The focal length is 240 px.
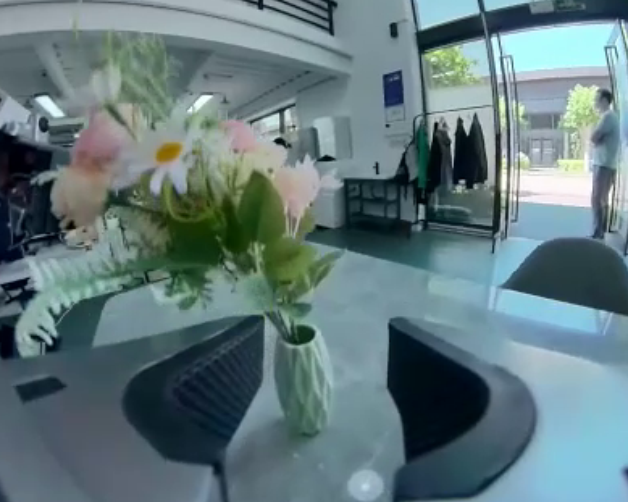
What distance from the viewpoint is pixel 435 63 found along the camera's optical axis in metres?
2.388

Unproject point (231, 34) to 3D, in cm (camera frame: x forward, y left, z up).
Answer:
(195.9, 95.5, 233.6)

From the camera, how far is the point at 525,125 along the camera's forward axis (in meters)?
2.042

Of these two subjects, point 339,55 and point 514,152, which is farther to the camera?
point 339,55

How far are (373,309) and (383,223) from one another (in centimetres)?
304.6

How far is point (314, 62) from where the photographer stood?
8.753 feet

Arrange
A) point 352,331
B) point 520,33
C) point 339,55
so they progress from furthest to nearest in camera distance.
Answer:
point 339,55, point 520,33, point 352,331

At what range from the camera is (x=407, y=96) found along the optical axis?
255.0 centimetres

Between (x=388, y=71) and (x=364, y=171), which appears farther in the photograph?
(x=364, y=171)

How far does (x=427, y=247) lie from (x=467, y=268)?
2.061 ft

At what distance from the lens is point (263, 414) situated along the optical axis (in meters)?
0.274

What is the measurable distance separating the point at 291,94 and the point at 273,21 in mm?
1857

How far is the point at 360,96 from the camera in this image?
9.912 feet

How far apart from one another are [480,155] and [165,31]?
3.521 metres

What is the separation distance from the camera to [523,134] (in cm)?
209.9

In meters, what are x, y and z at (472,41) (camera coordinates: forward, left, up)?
(1.932, -1.964, 2.465)

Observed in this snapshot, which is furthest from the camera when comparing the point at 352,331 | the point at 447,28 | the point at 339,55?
the point at 339,55

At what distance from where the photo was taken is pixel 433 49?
230.6 cm

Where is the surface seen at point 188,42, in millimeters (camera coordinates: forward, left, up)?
(1821, 1384, 2125)

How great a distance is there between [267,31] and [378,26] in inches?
62.24

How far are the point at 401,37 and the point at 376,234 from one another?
8.841 ft

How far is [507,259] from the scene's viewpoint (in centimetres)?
209.8

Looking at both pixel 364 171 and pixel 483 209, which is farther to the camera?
pixel 364 171
